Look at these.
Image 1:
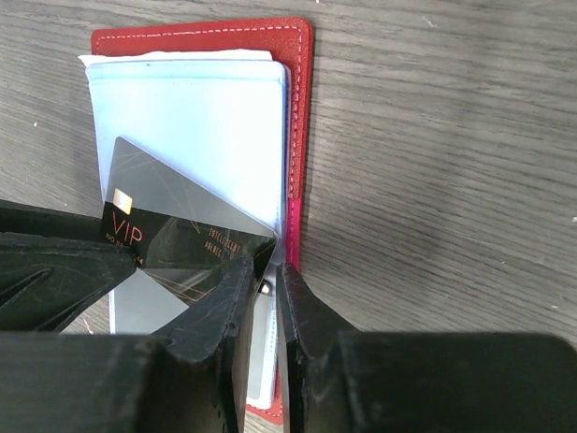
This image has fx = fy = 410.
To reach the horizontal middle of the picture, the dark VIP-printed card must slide right.
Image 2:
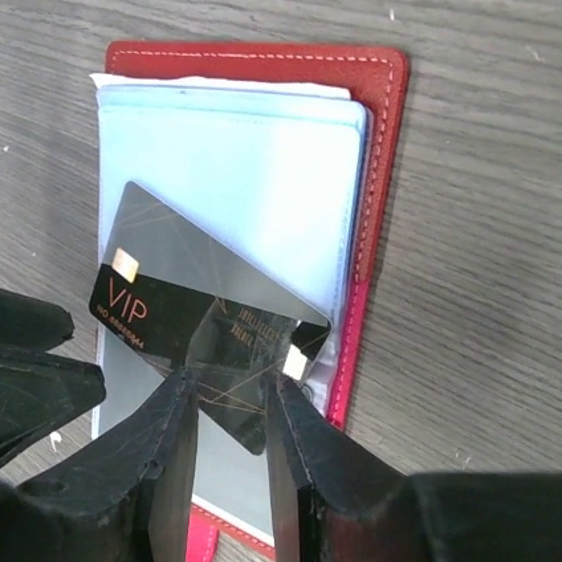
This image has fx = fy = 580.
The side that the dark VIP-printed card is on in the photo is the left.
